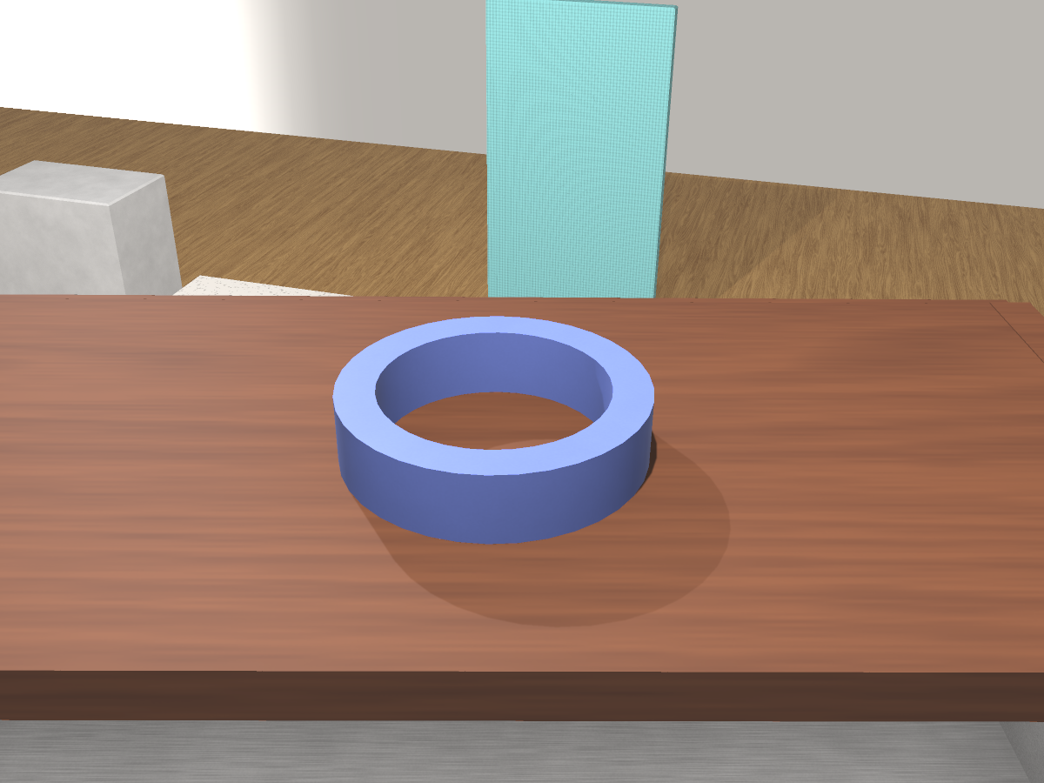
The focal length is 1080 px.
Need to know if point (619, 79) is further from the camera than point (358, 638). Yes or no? Yes
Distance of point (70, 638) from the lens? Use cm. 27.7
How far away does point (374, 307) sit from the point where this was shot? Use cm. 45.1
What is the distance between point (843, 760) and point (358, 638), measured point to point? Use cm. 20.8
